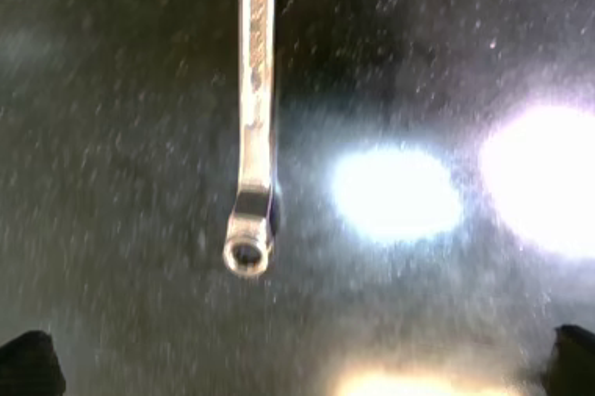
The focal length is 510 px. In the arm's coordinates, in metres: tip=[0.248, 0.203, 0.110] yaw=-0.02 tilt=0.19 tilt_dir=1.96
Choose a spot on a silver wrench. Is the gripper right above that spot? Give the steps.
Silver wrench: at (249, 223)
Spot straight below the gripper: (329, 193)
Offset right in the picture ≈ -0.028 m
Offset up in the picture ≈ -0.009 m
Picture right, in the arm's axes = (cos(yaw), sin(yaw)) = (cos(-0.02), sin(-0.02)) = (1.000, -0.020)
Picture up, in the arm's axes = (-sin(yaw), cos(yaw)) = (0.020, 1.000)
Move = offset right * picture right + offset up * picture up = -0.028 * (1.000, -0.020) + (-0.009) * (0.020, 1.000) = (-0.028, -0.008) m
Target = tip + move = (0.248, 0.203) + (-0.028, -0.008) = (0.220, 0.195) m
Length of the move = sqrt((-0.028)^2 + (-0.008)^2) = 0.029 m
Lined up (within 0.02 m)? 0.029 >= 0.02, so no
